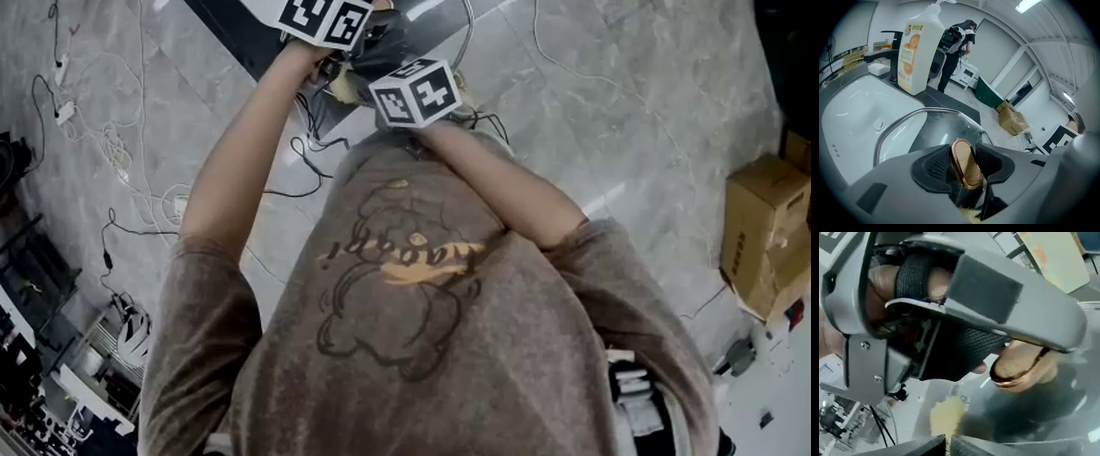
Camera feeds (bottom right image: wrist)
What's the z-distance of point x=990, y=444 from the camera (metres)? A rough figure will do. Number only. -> 0.06
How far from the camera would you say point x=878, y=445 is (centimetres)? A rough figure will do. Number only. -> 176
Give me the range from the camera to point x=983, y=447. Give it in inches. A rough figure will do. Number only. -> 2
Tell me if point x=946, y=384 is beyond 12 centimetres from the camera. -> yes
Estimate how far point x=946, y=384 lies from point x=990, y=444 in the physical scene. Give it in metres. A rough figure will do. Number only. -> 0.23
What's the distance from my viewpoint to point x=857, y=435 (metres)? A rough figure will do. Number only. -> 1.93
